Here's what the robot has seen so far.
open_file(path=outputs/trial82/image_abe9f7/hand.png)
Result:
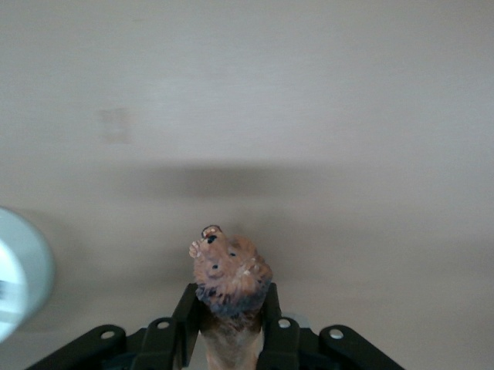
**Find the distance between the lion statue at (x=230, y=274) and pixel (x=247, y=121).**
Roughly 6.2 in.

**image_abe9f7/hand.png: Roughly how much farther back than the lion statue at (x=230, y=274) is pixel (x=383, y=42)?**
Roughly 4.9 in.

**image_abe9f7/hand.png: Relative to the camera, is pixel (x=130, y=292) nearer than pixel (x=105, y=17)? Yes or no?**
No.

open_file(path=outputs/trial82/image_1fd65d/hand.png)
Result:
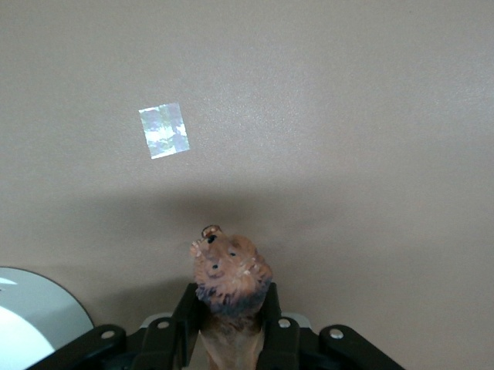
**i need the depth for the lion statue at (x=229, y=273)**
Roughly 4.8 in.

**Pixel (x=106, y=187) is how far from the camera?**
Roughly 6.9 in.

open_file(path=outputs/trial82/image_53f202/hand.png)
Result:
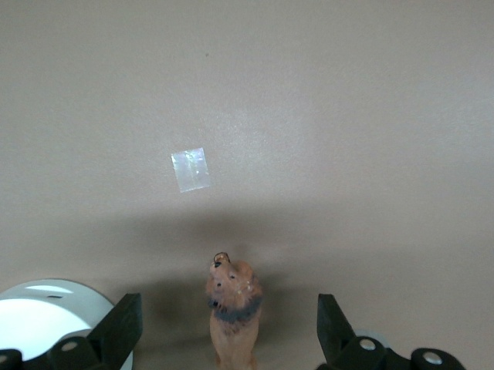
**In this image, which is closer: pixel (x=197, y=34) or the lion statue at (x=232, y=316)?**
The lion statue at (x=232, y=316).

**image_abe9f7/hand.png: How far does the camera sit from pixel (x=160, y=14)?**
Roughly 9.2 in.

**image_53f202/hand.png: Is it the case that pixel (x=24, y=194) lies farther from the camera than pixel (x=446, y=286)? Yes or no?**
No.

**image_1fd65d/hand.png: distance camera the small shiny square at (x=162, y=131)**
Roughly 7.0 in.

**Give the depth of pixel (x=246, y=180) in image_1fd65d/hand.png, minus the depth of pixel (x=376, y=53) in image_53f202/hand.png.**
-1.9 in.

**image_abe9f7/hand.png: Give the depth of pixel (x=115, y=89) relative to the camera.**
Roughly 9.5 in.

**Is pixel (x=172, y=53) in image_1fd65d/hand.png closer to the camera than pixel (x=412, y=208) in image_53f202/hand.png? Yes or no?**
Yes.

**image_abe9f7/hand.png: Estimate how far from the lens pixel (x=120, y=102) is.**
Roughly 9.6 in.

